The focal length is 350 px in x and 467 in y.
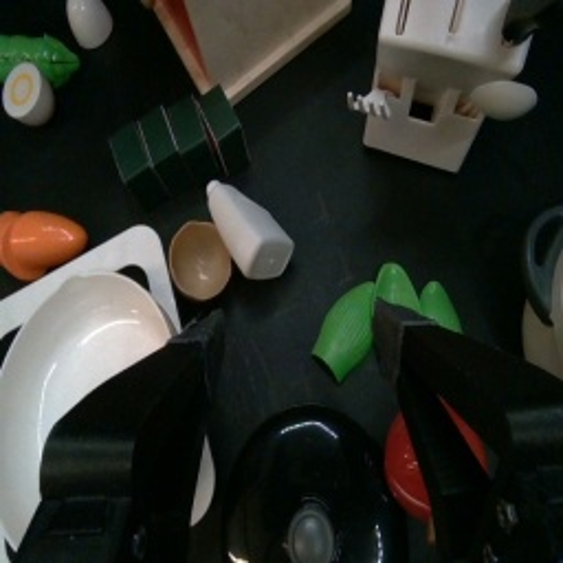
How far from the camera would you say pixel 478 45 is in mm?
161

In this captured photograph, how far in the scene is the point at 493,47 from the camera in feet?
0.524

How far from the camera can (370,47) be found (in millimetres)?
276
